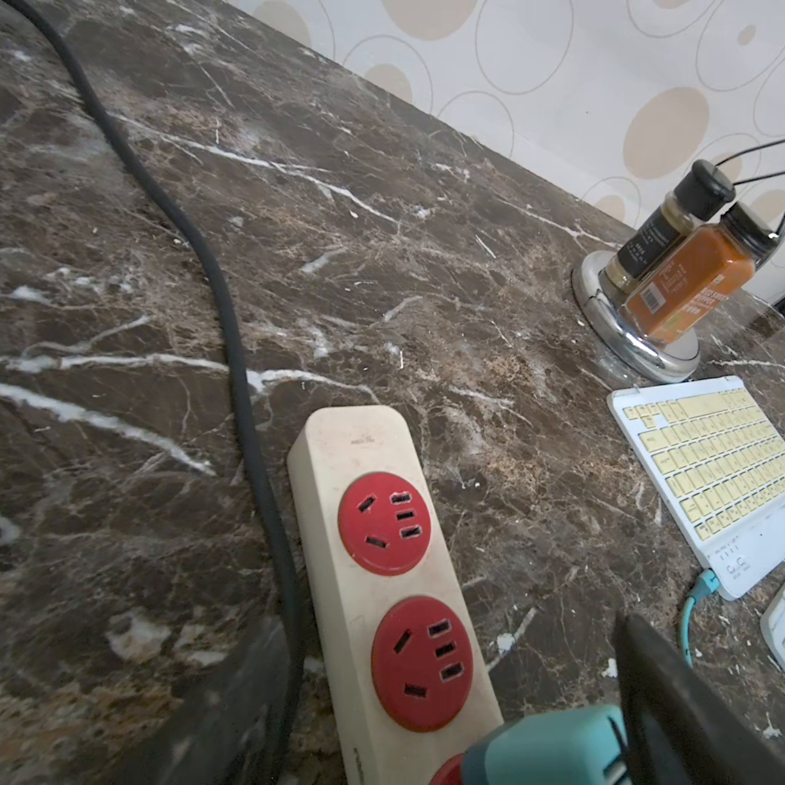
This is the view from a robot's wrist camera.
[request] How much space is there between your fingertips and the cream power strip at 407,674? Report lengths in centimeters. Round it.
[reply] 6 cm
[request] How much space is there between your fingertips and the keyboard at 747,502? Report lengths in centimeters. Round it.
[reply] 35 cm
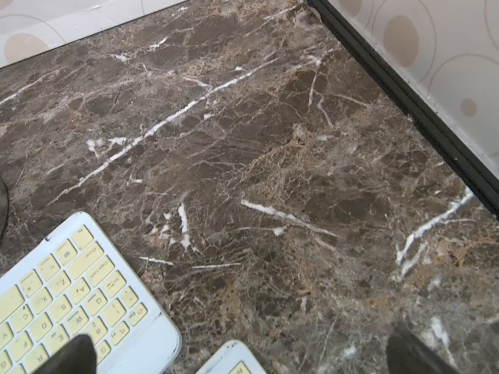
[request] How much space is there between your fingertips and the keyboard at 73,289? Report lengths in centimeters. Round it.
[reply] 20 cm
